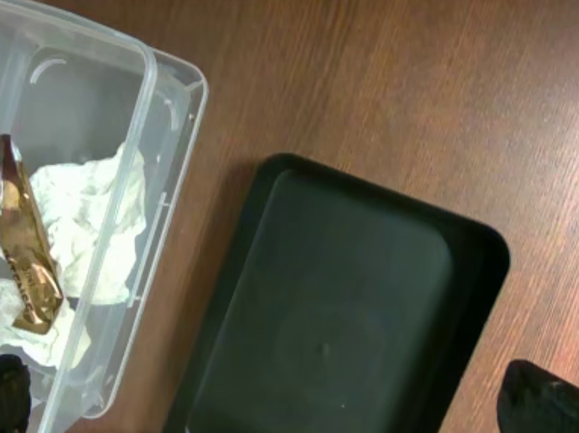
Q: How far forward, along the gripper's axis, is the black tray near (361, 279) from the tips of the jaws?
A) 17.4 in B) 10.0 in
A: B)
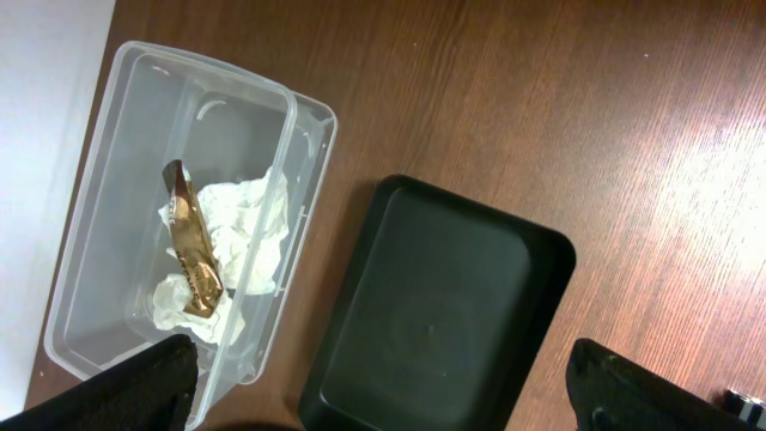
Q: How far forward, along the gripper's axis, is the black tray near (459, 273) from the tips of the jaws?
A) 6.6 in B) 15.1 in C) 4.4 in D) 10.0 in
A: D)
